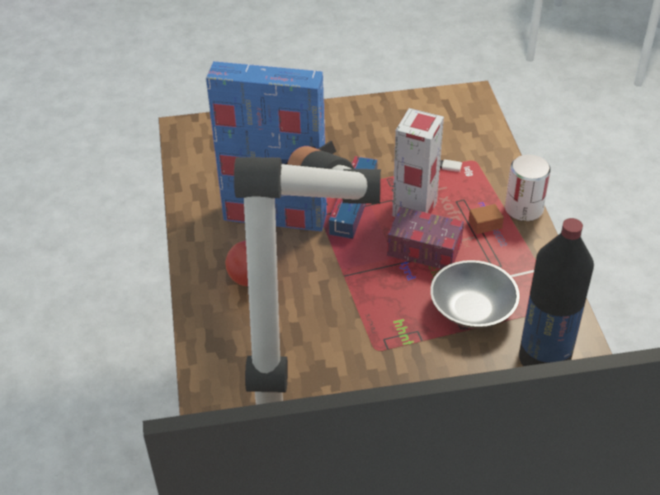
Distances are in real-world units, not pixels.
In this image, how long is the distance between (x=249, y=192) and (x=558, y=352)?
0.62 m

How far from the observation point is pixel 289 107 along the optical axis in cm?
174.6

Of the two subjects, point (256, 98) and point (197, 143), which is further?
point (197, 143)

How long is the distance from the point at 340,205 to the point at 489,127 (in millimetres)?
423

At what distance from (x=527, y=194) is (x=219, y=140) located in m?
0.58

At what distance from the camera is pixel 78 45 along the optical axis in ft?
12.16

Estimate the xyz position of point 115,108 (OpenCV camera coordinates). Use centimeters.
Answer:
(-72.3, -46.8, 344.3)

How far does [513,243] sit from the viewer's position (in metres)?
1.92

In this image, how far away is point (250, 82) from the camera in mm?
1723

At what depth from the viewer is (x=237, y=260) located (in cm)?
180.3

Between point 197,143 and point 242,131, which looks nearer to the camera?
point 242,131

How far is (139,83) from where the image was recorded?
3.54 meters

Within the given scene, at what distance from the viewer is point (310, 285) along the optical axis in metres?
1.85

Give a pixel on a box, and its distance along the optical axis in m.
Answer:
[417, 162], 1.851 m

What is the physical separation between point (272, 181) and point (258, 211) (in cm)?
5.1

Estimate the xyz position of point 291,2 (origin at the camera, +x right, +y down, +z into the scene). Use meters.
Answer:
(-0.146, -0.932, 3.886)

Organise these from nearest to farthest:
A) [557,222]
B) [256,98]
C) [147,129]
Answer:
[256,98] < [557,222] < [147,129]

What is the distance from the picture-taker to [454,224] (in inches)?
73.68
